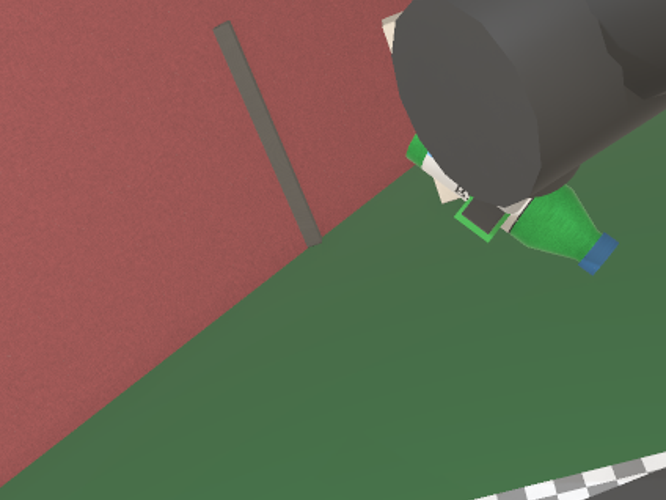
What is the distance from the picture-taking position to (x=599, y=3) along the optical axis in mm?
324

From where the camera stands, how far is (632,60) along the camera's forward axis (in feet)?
1.075

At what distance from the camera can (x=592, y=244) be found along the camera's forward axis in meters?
0.611

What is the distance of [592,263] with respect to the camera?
610 millimetres

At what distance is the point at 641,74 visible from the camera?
0.331m

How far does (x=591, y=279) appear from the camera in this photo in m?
2.429

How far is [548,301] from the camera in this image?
94.89 inches

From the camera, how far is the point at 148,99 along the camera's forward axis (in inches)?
111.11

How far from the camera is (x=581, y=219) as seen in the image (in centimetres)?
61.2
